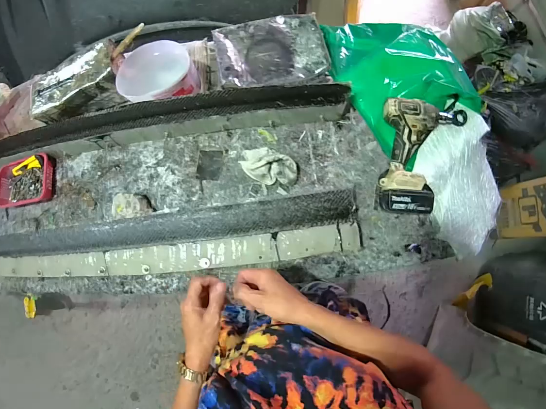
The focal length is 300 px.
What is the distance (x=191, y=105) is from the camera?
57.5 cm

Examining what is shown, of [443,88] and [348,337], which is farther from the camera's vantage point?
[443,88]

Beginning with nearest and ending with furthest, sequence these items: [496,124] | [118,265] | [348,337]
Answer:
1. [348,337]
2. [118,265]
3. [496,124]

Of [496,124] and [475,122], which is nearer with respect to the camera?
[475,122]

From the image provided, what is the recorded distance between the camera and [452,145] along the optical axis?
1.943 feet

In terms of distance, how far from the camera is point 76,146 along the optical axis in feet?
2.05

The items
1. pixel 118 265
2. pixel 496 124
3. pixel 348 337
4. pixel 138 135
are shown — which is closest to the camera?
pixel 348 337

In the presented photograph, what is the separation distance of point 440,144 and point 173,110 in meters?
0.60

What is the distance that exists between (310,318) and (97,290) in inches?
21.03

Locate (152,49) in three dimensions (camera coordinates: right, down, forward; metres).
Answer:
(-0.253, -0.327, 0.531)

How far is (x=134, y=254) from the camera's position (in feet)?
1.83

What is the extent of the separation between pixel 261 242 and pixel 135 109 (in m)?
0.39

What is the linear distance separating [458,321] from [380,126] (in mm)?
1311

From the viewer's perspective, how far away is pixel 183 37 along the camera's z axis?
1.35m

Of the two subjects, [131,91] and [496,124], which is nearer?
[131,91]

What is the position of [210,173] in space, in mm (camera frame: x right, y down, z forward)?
(-139, -68, 646)

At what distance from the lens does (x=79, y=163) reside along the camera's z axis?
0.66 m

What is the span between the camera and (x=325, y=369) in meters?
0.31

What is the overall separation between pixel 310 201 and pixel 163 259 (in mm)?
312

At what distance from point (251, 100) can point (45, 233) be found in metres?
0.59

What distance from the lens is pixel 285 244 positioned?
0.56 metres

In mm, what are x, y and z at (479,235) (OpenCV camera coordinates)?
(501, 76, 594)

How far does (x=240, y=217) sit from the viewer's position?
1.903 feet
